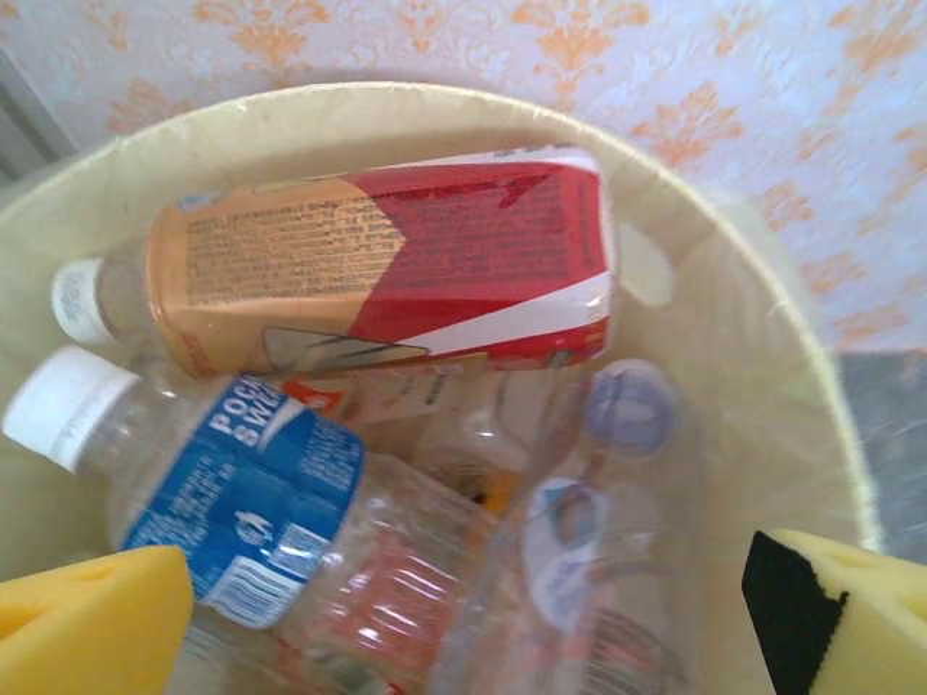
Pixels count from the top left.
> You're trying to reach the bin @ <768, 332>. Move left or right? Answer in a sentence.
To center on the bin @ <768, 332>, the arm must translate right.
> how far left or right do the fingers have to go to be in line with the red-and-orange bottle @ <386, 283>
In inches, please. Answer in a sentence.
The lateral shift required before the jaws line up with the red-and-orange bottle @ <386, 283> is 0.9 inches to the left.
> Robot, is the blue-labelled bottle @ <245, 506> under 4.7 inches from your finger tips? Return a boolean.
true
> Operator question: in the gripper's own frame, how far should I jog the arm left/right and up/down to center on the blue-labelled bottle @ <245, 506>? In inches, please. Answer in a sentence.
To line the gripper up with the blue-labelled bottle @ <245, 506> in its own frame, it should move 2.2 inches to the left and 1.1 inches down.
